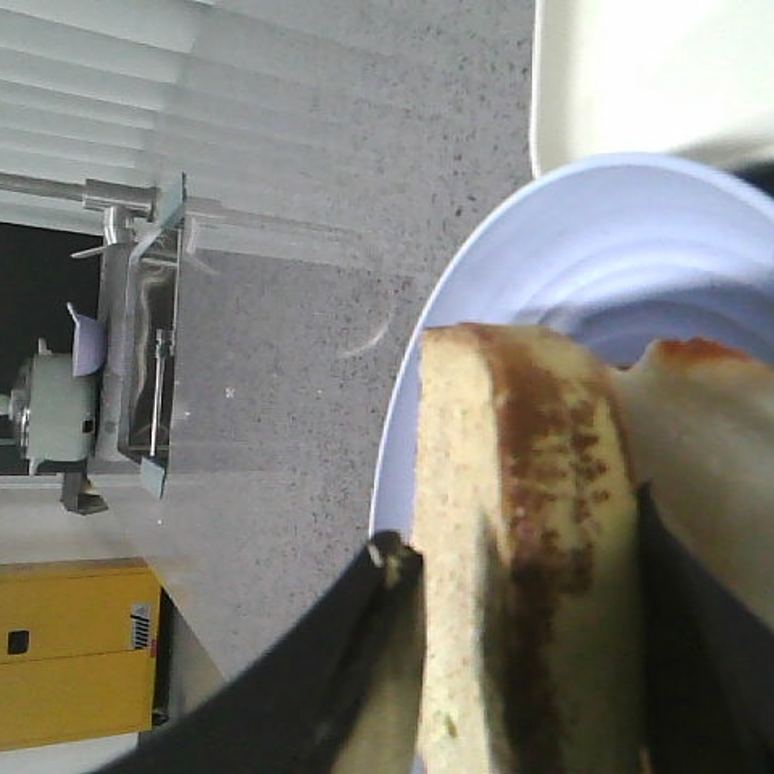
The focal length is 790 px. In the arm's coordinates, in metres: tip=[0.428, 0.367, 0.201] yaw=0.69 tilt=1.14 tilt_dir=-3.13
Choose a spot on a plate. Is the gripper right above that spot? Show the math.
Plate: at (626, 250)
Where the gripper would land: (521, 586)
Error right in the picture ≈ -0.043 m, after correcting for the viewing angle (in raw pixels, the point is right of the landing spot)
Error up in the picture ≈ 0.080 m
Picture right, in the arm's axes = (cos(yaw), sin(yaw)) = (cos(0.69), sin(0.69)) = (0.771, 0.637)
Picture up, in the arm's axes = (-sin(yaw), cos(yaw)) = (-0.637, 0.771)
Move = error right · picture right + error up · picture up = -0.043 · (0.771, 0.637) + 0.080 · (-0.637, 0.771) = (-0.084, 0.034) m
Target = tip + move = (0.428, 0.367) + (-0.084, 0.034) = (0.344, 0.401) m
Distance to move = √((-0.084)² + 0.034²) = 0.091 m
Lined up (within 0.02 m)? 0.091 ≥ 0.02, so no
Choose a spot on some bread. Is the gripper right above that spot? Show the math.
Bread: at (526, 503)
Where the gripper would land: (521, 586)
Error right in the picture ≈ 0.015 m
Error up in the picture ≈ 0.011 m
Picture right, in the arm's axes = (cos(yaw), sin(yaw)) = (cos(0.69), sin(0.69)) = (0.771, 0.637)
Picture up, in the arm's axes = (-sin(yaw), cos(yaw)) = (-0.637, 0.771)
Move = error right · picture right + error up · picture up = 0.015 · (0.771, 0.637) + 0.011 · (-0.637, 0.771) = (0.005, 0.018) m
Target = tip + move = (0.428, 0.367) + (0.005, 0.018) = (0.433, 0.385) m
Distance to move = √(0.005² + 0.018²) = 0.019 m
Lined up (within 0.02 m)? 0.019 < 0.02, so yes
